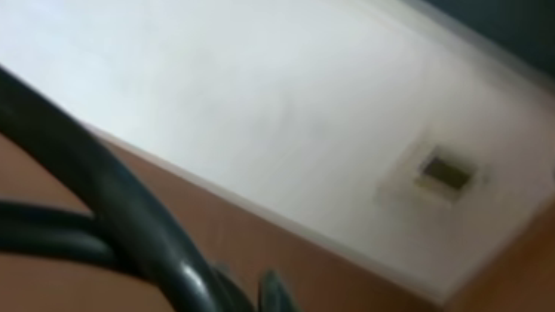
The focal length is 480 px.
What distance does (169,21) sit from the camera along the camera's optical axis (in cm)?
63.1

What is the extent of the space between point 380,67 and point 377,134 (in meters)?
0.105

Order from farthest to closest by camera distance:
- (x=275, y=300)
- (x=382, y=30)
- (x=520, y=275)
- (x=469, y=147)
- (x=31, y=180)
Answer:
(x=520, y=275) → (x=469, y=147) → (x=382, y=30) → (x=31, y=180) → (x=275, y=300)

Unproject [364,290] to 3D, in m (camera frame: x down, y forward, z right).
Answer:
(0.214, 0.801, 0.138)

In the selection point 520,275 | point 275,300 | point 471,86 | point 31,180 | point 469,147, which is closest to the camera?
point 275,300

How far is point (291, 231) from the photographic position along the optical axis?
2.664 ft

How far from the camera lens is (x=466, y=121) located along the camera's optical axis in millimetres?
702

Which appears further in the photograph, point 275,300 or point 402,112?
point 402,112

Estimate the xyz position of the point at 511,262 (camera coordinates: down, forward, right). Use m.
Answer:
(0.169, 0.810, 0.375)

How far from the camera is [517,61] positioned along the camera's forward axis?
2.285ft

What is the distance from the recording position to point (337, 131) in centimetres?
71.5

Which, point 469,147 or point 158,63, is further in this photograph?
point 469,147

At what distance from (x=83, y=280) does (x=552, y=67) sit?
68.8cm

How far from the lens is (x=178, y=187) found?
73.6 cm

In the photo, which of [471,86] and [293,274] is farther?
[293,274]

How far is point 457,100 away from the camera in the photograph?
685 mm

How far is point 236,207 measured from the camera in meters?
0.780

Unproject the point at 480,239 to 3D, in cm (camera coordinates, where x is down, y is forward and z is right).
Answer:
(13.5, 81.6, 32.9)

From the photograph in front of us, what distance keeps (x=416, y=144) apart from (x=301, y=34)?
23.7 centimetres

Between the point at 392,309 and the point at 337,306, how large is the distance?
0.120 m

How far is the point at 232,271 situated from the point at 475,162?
39.0 centimetres

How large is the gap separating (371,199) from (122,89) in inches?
16.49

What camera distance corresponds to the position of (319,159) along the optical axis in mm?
741
